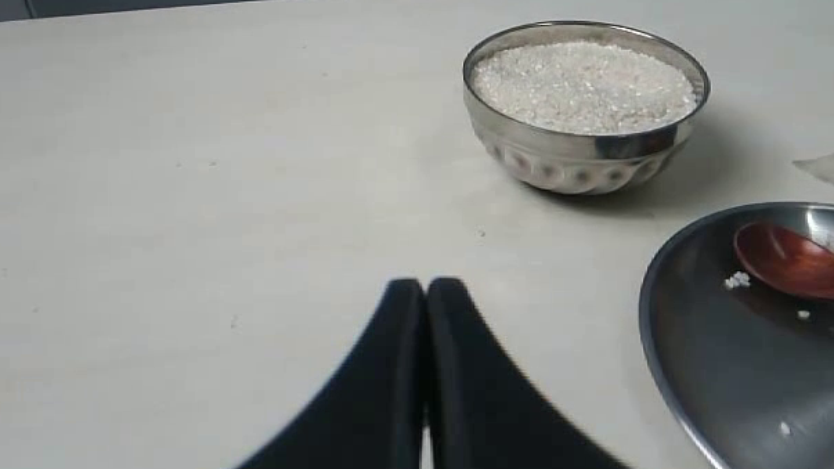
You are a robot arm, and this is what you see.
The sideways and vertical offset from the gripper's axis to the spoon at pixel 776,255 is 7.1 inches to the right and 3.9 inches down.
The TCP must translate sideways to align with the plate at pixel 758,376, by 5.8 inches to the right.
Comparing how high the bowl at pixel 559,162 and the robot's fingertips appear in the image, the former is higher.
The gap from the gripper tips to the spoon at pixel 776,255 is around 11.4 inches.
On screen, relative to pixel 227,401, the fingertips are higher.
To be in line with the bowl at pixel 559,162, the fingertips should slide 2.8 inches to the right.
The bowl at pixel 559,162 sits 13.8 inches from the camera.
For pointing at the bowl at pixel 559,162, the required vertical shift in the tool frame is down.
